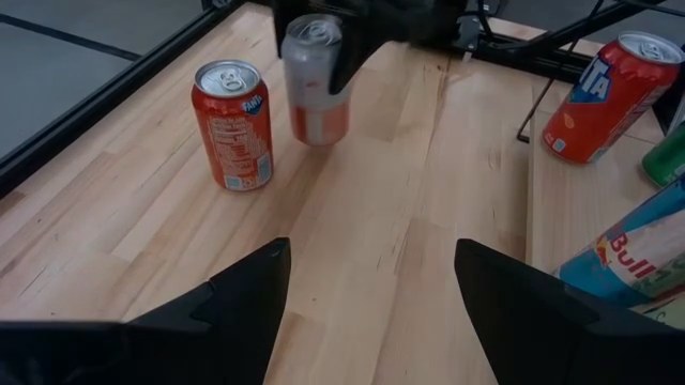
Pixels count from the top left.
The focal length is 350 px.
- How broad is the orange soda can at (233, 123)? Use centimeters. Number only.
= 6.1
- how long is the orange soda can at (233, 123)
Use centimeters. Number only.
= 12.4
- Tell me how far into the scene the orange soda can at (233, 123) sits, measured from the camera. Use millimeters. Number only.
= 290
